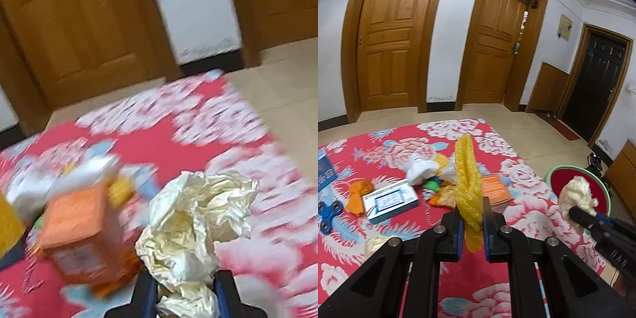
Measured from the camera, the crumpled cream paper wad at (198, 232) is 110 millimeters away.
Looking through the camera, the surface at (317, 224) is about 212 millimeters away.
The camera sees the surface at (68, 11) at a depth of 1750 millimeters.
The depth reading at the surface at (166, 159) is 335 millimeters.
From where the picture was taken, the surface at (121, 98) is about 1903 millimeters away.
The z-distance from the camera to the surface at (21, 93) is 1834 millimeters.
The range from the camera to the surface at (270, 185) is 259 millimeters.
